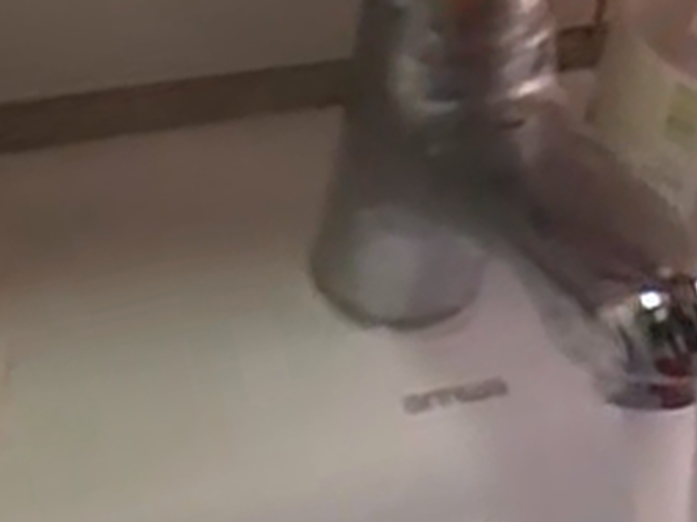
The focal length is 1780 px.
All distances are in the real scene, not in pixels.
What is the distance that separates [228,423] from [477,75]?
11.4 centimetres

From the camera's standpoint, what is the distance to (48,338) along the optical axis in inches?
17.54

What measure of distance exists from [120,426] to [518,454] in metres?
0.104

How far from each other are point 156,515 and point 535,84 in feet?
0.467

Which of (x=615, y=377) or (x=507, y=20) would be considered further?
(x=507, y=20)

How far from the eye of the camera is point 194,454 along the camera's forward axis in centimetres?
44.8

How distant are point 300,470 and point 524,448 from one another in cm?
5.9

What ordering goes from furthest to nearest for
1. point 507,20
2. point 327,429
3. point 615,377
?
point 327,429 > point 507,20 > point 615,377

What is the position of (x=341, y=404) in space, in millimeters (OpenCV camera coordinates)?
(-2, 37, 459)

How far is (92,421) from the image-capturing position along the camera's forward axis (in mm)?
438

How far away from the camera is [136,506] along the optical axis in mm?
442

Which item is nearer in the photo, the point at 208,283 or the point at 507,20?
the point at 507,20

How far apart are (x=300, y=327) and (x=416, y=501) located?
2.13 inches

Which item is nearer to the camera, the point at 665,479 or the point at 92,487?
the point at 665,479

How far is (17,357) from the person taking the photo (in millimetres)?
438

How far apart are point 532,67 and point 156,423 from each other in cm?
13.0

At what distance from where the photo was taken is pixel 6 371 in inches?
17.06

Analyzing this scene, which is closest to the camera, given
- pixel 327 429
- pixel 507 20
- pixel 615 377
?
pixel 615 377

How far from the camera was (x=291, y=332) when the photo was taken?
45.9cm

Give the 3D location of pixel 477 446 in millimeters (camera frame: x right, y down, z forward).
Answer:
(33, 48, 465)

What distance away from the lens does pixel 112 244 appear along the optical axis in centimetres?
47.8

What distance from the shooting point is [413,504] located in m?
0.463

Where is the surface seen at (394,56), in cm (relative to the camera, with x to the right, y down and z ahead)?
(1.0, -4.6, 40.2)
